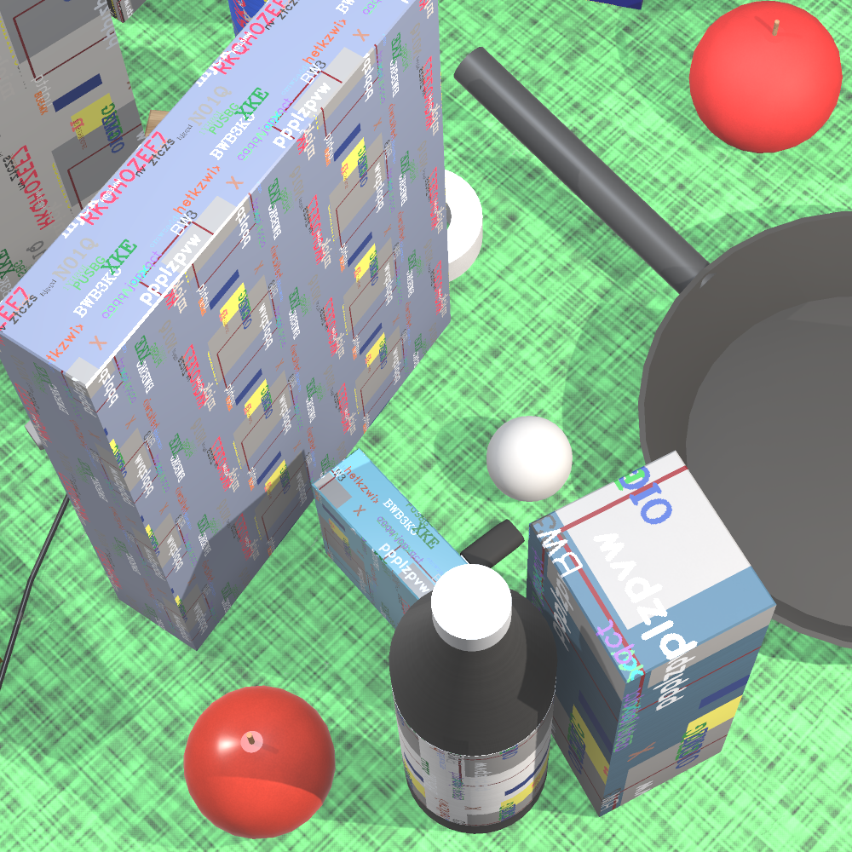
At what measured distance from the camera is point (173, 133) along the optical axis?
0.719 meters

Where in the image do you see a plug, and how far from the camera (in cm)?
(493, 545), 93.4 cm

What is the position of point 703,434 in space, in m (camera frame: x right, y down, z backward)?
(0.141, 0.004, -0.963)

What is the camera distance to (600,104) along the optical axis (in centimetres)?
105.9

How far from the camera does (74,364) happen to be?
0.676m

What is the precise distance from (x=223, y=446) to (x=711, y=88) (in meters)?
0.352

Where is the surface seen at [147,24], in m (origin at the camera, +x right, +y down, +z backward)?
(-0.161, -0.232, -1.094)

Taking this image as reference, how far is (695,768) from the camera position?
2.922 ft

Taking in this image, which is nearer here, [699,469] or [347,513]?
[347,513]

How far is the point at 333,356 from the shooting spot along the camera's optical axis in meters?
0.874

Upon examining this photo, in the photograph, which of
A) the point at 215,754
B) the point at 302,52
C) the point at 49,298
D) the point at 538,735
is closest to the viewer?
the point at 49,298

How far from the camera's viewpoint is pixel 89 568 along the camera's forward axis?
945 millimetres

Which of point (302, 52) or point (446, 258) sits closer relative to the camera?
point (302, 52)

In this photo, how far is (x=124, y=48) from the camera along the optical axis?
42.79 inches

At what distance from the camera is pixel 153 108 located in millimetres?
1067

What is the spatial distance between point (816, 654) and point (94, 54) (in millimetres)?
453

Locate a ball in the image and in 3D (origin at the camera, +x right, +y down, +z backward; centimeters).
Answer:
[529,458], at (5.0, 1.6, -91.9)

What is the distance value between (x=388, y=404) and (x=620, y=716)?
0.936ft

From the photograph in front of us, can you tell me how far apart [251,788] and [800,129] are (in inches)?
17.68
